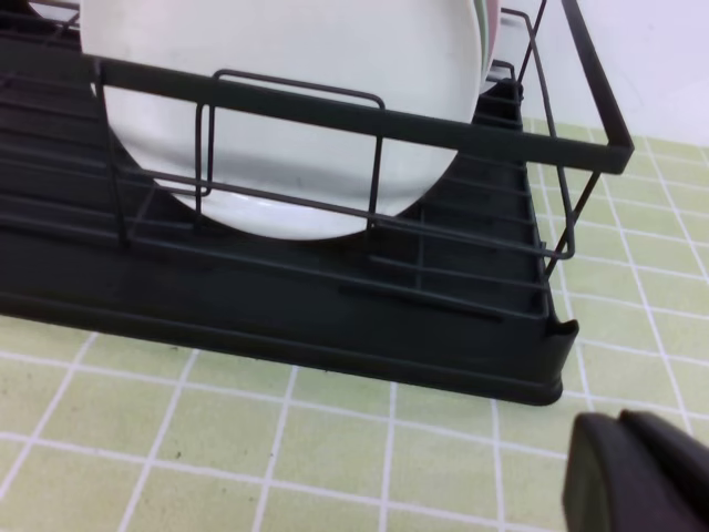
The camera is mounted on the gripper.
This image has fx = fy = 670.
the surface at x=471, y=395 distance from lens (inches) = 12
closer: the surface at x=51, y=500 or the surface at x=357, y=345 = surface at x=51, y=500
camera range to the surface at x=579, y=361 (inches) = 14
